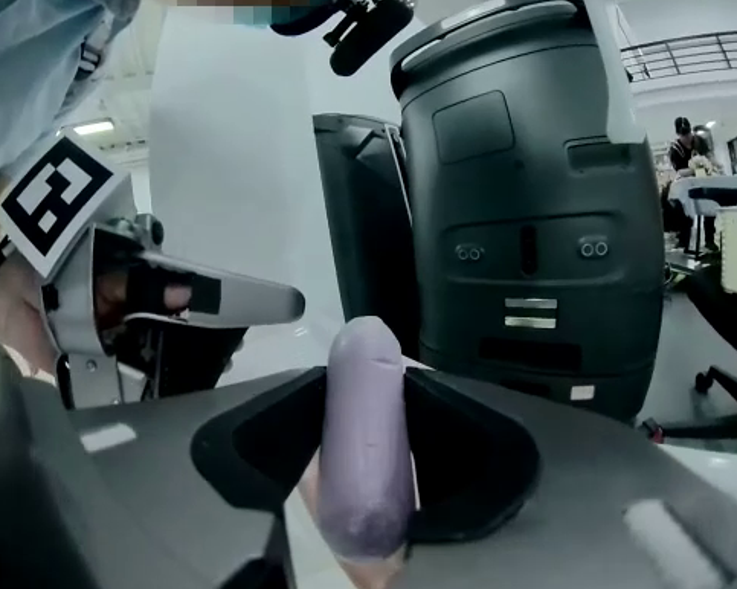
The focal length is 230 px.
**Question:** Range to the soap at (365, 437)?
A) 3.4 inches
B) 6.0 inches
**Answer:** A

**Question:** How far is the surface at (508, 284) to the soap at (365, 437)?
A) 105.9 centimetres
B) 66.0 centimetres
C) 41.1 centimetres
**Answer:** C

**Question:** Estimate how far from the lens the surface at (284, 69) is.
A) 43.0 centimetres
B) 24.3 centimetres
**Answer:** B

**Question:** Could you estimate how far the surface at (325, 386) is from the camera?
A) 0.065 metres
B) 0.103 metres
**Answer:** B

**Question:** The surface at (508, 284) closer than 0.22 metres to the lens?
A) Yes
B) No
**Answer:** B

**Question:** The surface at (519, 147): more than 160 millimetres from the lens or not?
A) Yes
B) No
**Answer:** A

